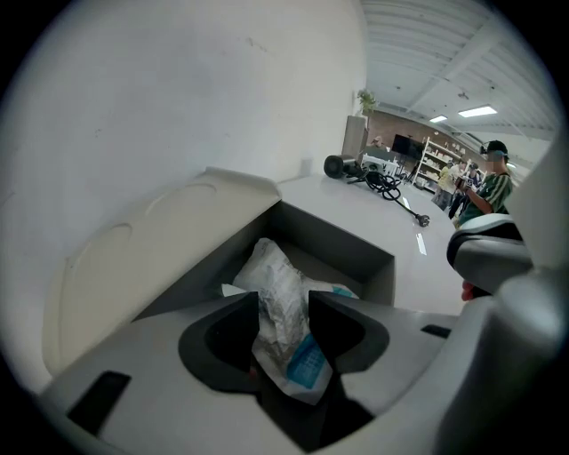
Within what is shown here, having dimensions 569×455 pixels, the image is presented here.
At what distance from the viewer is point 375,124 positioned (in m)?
3.002

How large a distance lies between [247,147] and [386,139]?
498.4cm

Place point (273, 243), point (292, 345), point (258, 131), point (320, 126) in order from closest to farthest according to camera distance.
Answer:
point (292, 345)
point (273, 243)
point (258, 131)
point (320, 126)

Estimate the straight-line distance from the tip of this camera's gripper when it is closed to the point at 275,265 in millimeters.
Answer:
27

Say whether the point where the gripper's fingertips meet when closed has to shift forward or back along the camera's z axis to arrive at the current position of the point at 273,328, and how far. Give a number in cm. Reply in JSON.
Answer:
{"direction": "back", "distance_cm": 2.1}

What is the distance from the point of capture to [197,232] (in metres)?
0.091

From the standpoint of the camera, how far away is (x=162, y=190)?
0.142m

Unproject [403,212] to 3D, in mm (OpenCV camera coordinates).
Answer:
(281, -37, 256)

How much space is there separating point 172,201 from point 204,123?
0.425 ft

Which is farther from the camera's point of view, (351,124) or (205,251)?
(351,124)

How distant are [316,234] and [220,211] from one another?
0.305 ft

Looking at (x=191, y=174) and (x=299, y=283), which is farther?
(x=191, y=174)

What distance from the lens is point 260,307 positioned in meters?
0.100

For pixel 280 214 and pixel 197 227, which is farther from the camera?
pixel 280 214

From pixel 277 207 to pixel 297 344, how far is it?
0.413ft

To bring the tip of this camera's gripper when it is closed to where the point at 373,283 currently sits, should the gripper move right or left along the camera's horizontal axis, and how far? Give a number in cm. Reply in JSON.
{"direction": "right", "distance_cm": 7.8}

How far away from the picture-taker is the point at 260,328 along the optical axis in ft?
0.317

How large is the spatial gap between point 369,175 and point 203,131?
0.401 m

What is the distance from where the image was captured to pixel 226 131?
0.188m

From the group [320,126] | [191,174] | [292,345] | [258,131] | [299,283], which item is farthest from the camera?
[320,126]

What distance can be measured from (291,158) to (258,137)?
0.155 m

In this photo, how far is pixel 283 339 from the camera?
78 millimetres

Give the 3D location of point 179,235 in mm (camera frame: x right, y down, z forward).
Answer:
(-79, 5, 87)

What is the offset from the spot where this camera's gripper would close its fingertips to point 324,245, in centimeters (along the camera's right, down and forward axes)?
(3.4, -3.5, 2.7)

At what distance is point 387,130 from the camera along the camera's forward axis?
2908 millimetres

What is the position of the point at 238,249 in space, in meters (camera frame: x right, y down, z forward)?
(-0.045, 0.021, 0.129)

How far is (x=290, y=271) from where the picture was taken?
0.112m
